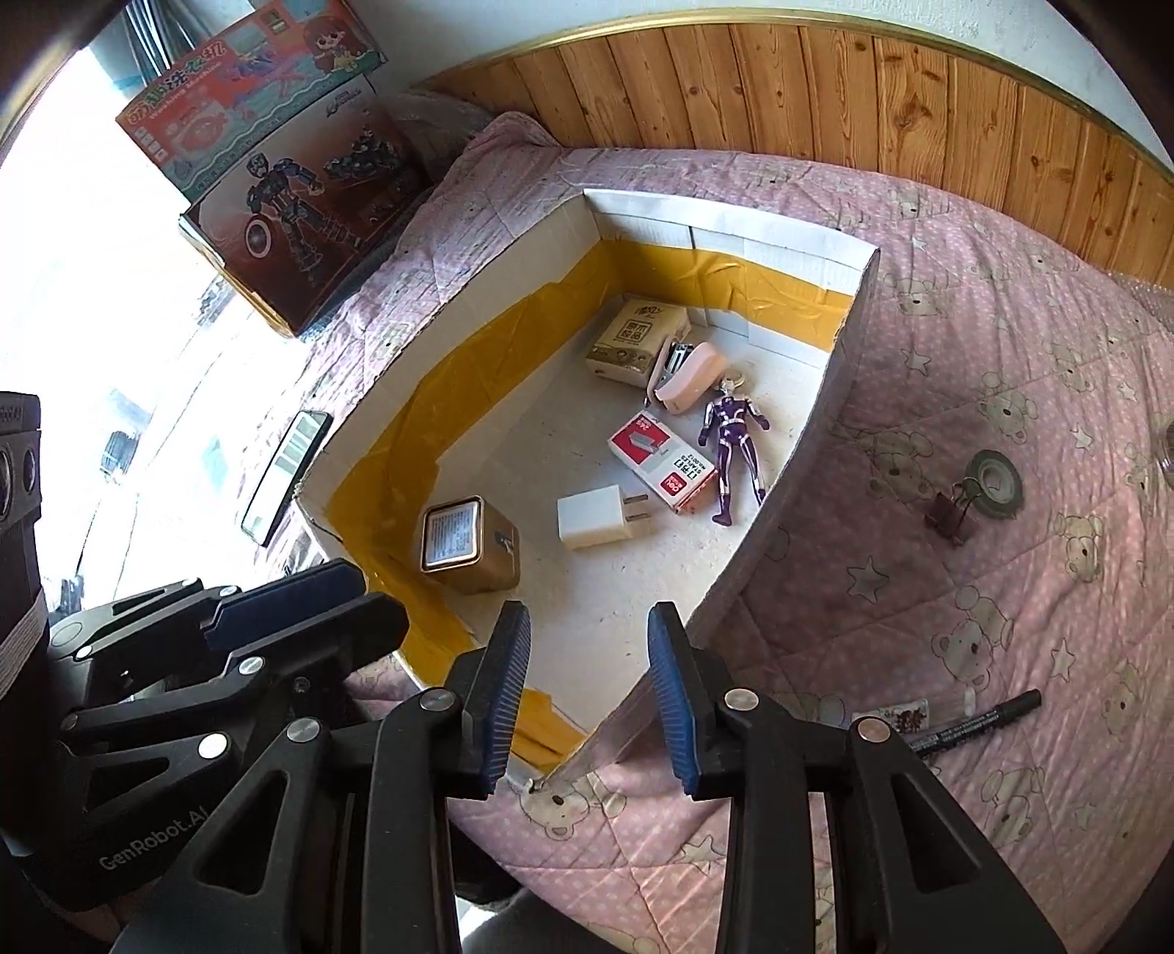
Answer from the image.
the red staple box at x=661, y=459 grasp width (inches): 1.5
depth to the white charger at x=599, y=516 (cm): 27.7
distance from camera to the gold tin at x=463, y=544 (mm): 265
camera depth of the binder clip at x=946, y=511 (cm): 21.6
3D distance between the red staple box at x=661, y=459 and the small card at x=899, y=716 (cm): 21.8
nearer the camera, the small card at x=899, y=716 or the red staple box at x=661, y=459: small card
